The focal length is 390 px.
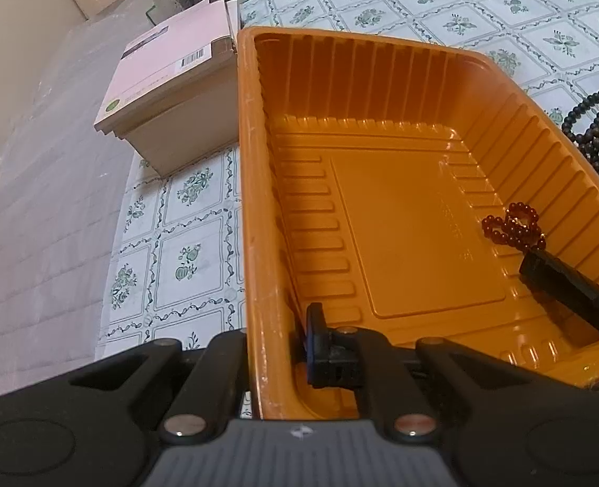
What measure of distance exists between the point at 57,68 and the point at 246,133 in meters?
1.428

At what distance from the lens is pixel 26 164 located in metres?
0.723

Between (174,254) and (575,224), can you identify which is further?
(174,254)

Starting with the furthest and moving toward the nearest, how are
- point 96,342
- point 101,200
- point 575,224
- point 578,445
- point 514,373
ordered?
point 101,200
point 96,342
point 575,224
point 514,373
point 578,445

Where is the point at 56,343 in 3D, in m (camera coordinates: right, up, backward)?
(-0.275, -0.118, -0.375)

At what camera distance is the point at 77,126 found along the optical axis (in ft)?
2.227

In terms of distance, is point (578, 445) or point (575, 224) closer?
point (578, 445)

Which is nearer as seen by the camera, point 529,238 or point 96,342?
point 529,238

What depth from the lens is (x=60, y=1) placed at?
4.474ft

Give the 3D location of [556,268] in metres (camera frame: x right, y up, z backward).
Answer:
(0.145, -0.017, -0.186)

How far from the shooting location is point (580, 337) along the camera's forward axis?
172 mm

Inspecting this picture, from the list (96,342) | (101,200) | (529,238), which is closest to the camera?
(529,238)

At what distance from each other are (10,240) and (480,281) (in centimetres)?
71.6

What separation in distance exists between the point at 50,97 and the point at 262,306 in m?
1.180

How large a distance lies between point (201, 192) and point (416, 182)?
23.1 centimetres

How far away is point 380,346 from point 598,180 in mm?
188

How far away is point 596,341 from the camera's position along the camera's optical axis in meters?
0.159

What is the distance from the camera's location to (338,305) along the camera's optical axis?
197 millimetres

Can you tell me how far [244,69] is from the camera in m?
0.203

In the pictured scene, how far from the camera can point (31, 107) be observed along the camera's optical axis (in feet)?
3.292

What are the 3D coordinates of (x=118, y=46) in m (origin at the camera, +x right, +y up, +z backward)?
(-0.494, 0.527, -0.883)

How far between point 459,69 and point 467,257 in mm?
161

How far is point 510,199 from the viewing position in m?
0.248
